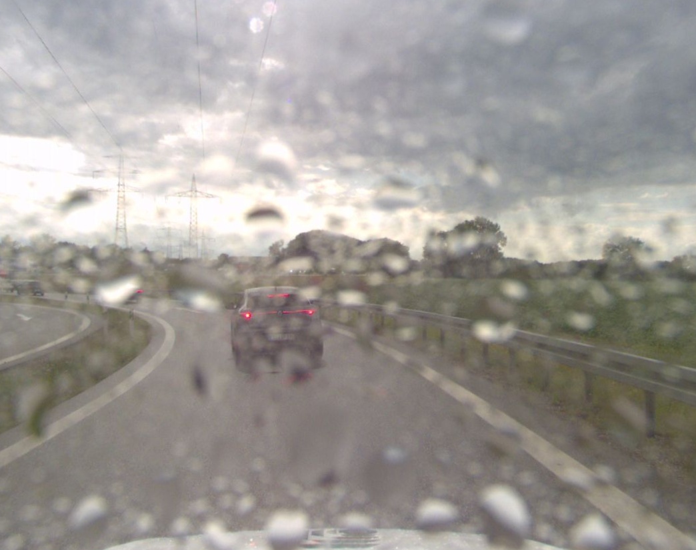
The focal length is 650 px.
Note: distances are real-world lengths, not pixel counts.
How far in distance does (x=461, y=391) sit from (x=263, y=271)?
471 centimetres

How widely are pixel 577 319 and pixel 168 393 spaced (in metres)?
27.8

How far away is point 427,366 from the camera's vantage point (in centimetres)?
1114

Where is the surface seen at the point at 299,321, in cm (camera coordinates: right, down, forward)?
(-90, 86, 1200)

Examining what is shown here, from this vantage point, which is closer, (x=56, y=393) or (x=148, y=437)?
(x=148, y=437)

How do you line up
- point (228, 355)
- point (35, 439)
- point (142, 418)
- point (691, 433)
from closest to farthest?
1. point (691, 433)
2. point (35, 439)
3. point (142, 418)
4. point (228, 355)

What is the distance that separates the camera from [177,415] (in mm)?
7827

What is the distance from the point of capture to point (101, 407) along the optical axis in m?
8.43

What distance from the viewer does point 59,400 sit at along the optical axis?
9.45m

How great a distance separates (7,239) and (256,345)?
50636 millimetres

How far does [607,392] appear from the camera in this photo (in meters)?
8.59

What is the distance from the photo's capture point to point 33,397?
9312 millimetres

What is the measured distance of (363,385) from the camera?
9737 mm

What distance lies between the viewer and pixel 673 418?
7.10 meters

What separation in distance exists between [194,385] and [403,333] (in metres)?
8.42

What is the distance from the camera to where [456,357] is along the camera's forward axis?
12514 mm

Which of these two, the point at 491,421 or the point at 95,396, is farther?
the point at 95,396

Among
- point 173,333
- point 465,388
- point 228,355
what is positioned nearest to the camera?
point 465,388

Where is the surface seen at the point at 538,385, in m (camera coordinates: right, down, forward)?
(2.61, 1.51, 9.02)

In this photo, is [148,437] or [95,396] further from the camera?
[95,396]

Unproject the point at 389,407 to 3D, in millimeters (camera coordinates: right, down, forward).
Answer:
(488, 1580, 7767)

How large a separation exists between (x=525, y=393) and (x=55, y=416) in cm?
616

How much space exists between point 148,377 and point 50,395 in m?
1.81
